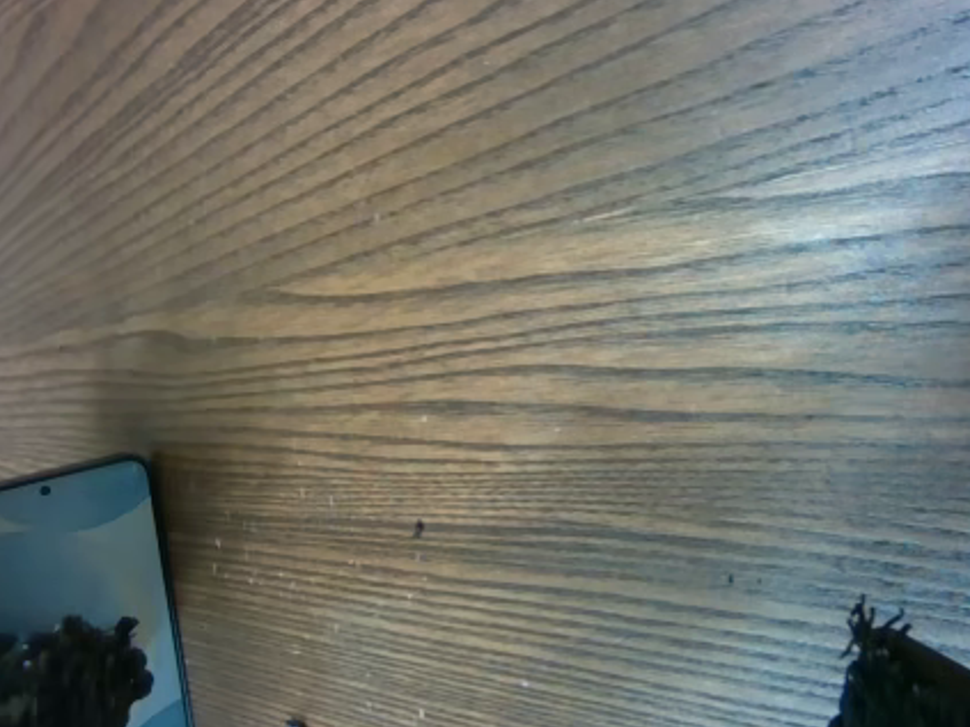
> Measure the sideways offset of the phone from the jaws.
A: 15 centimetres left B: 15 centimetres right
A
